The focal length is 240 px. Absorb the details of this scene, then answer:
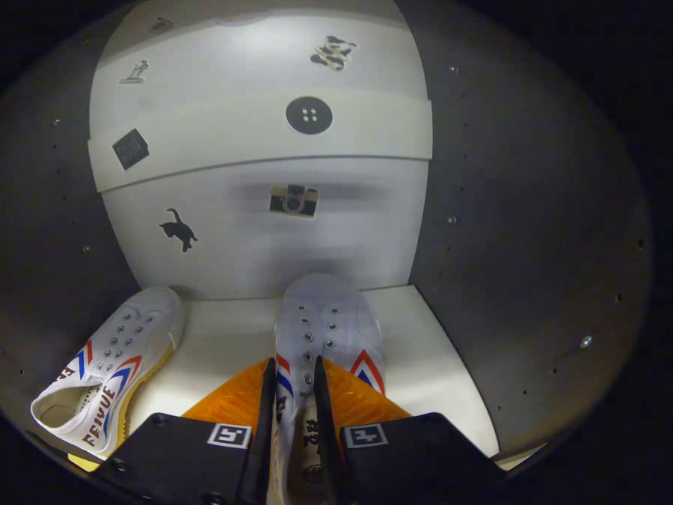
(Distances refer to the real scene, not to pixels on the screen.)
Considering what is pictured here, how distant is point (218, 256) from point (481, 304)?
274 mm

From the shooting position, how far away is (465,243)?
196 mm

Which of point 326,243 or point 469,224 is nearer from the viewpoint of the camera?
point 469,224

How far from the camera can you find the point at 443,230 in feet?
0.744

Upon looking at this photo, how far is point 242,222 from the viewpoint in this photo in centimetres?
24.1

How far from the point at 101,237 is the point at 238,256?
17.8 centimetres

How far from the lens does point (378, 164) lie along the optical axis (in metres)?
0.227

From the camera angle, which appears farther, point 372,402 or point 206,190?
point 206,190

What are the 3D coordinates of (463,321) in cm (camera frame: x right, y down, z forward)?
(12.2, 7.1, 20.0)

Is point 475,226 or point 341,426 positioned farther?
point 475,226

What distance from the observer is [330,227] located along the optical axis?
259 millimetres

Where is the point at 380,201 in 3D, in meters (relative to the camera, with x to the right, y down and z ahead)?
(0.047, -0.061, 0.250)

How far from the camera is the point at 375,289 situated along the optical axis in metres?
0.316

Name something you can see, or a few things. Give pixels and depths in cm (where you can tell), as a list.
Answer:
- white sneaker (324, 324)
- white shoe cabinet (264, 137): 19.5 cm

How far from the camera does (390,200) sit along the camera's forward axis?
25.1 cm

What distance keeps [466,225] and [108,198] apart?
14.80 inches

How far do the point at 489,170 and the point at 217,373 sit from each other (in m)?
0.298

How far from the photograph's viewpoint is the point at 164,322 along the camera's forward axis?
0.194 meters
